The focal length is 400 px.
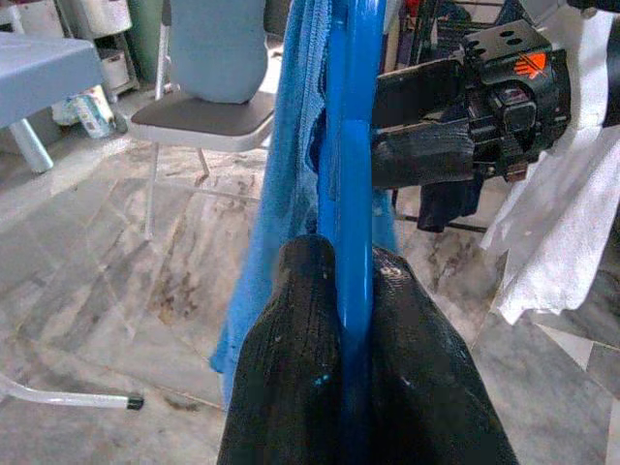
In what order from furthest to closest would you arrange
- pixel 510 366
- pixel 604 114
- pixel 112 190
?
pixel 112 190 > pixel 510 366 > pixel 604 114

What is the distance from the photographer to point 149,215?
1.24 m

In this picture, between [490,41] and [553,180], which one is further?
[553,180]

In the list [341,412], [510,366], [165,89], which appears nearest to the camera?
[341,412]

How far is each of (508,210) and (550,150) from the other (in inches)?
29.96

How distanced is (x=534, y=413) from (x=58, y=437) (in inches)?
39.87

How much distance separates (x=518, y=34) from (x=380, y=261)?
0.14 meters

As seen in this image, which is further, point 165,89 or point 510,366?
point 165,89

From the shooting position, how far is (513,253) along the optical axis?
2.864 ft

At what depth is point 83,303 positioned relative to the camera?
1.04m

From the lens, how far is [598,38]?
146mm

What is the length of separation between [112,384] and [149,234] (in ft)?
1.63

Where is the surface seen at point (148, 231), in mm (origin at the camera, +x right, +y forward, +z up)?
(-517, 1240, 1)

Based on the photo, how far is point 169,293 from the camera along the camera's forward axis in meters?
1.07

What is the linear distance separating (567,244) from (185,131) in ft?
2.85

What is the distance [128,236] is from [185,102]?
465 mm

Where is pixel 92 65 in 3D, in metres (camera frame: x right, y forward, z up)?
(-0.253, 0.449, 0.191)

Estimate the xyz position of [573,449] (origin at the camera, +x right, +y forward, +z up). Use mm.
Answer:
(543, 811, -453)

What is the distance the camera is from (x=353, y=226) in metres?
0.07

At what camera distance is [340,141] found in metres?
0.08

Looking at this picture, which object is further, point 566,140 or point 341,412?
point 566,140

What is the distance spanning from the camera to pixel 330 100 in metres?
0.11

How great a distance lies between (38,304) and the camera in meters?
1.04
